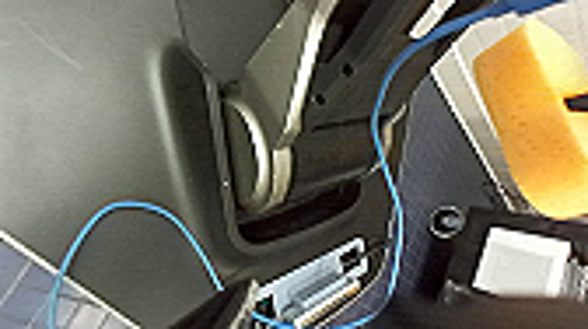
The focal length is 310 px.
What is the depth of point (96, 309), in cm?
55.0
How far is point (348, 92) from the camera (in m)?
0.242
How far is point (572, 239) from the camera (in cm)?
93.1
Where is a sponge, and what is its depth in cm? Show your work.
Position in the image: (530, 71)
Edges: (515, 33), (581, 210)
Apparent size = sqrt((581 - 515)**2 + (210 - 33)**2) = 189 px
Actual size ~ 19.2 cm
Depth = focal length * actual size / apparent size = 310 * 19.2 / 189 = 31.5 cm
